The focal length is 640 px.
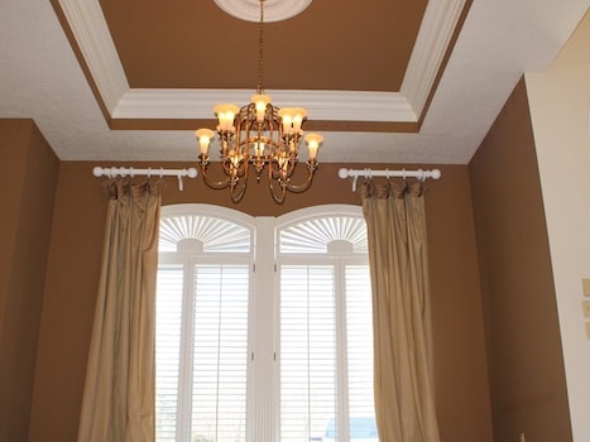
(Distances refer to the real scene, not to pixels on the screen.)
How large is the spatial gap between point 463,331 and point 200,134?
2.83 m

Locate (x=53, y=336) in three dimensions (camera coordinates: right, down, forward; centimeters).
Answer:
(-190, 91, 506)

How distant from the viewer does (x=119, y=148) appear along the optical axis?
5.37m

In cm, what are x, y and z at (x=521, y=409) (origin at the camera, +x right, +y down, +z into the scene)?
(157, 131, 434)

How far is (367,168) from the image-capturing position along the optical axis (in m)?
5.56

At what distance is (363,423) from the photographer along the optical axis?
16.0 feet

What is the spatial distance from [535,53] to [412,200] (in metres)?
1.58

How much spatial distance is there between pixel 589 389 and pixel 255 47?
3.11 meters

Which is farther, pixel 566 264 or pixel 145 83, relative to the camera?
pixel 145 83

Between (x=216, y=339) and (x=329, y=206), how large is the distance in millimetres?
1450

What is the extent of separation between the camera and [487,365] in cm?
505

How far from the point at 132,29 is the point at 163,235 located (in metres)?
1.74

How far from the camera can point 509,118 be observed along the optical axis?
463cm

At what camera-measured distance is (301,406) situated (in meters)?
4.89

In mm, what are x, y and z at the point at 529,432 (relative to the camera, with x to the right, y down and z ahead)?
(1573, 1416, 4183)

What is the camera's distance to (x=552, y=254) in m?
3.91

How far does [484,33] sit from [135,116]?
8.87 feet

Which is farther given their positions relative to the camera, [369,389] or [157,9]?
[369,389]

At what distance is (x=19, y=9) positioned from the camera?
3.71 metres

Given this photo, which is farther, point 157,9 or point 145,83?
point 145,83

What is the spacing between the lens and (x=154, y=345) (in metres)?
4.85
